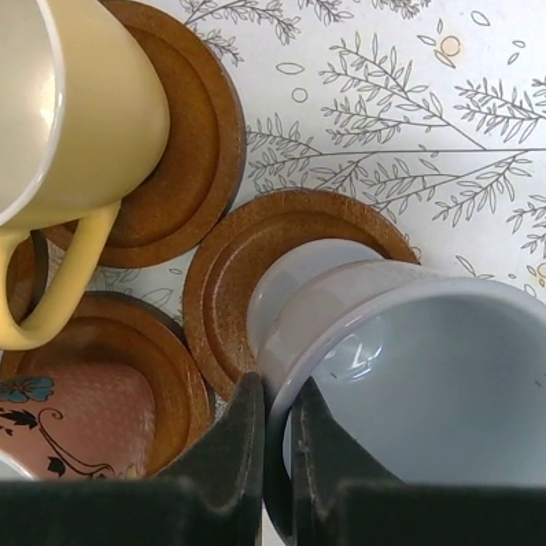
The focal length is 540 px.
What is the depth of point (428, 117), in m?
0.22
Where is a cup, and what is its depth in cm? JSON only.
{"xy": [7, 106], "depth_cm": 19.8}
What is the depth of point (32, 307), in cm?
25.7
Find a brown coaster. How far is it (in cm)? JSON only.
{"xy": [172, 210], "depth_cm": 23.3}
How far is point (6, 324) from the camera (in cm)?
15.5
